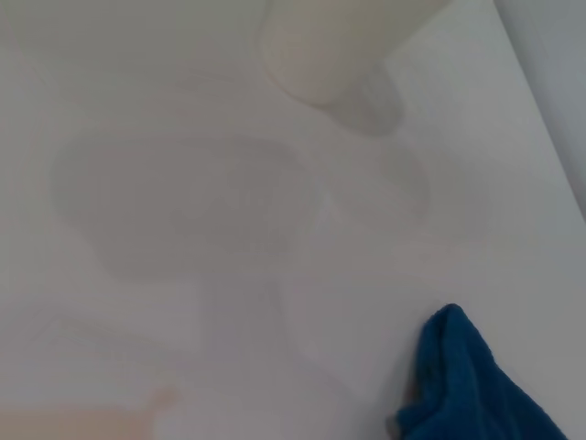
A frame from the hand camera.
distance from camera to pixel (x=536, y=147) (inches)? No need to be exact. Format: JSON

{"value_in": 15}

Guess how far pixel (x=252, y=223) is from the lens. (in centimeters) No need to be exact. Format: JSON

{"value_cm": 22}

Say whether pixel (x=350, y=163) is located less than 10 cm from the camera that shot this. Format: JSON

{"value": false}

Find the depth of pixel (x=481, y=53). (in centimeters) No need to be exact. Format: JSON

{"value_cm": 41}

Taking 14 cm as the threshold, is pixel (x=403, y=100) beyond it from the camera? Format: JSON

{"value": true}

